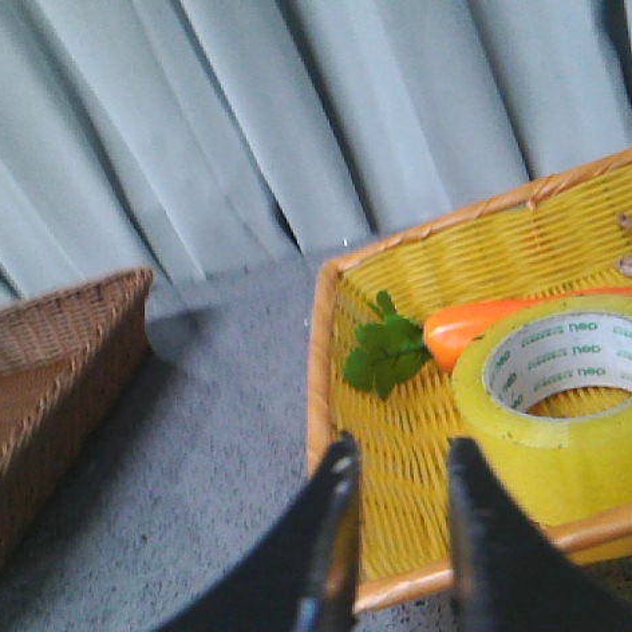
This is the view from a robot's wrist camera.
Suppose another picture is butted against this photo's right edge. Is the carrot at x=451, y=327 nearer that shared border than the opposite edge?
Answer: yes
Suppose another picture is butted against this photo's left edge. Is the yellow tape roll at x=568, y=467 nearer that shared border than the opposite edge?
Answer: no
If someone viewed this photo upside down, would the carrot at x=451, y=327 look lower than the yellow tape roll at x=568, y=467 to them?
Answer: yes
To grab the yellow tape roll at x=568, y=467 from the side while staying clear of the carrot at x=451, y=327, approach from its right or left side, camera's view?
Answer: right
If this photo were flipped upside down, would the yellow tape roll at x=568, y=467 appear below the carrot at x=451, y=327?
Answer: no
